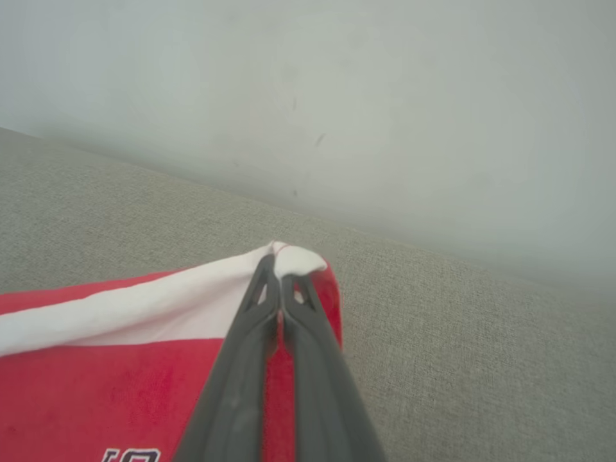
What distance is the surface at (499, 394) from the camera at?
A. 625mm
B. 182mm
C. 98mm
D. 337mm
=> B.
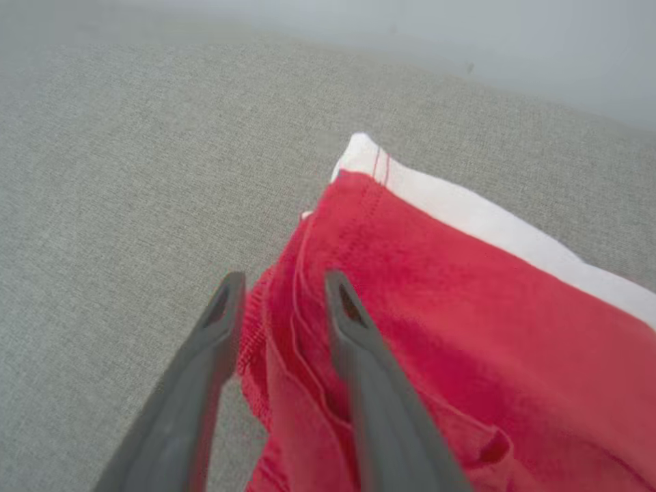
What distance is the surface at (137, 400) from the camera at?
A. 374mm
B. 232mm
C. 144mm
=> C.
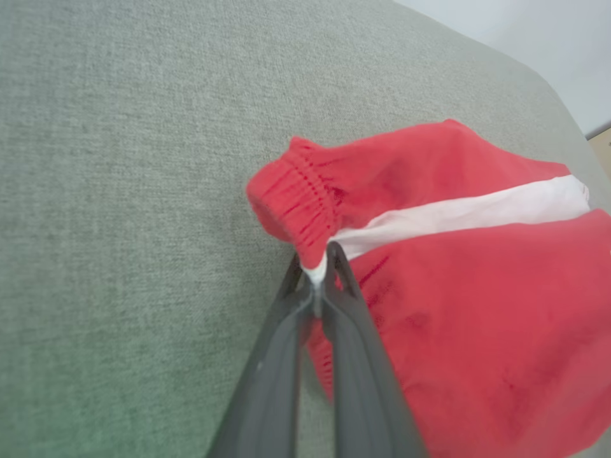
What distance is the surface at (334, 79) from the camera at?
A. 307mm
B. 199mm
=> B.
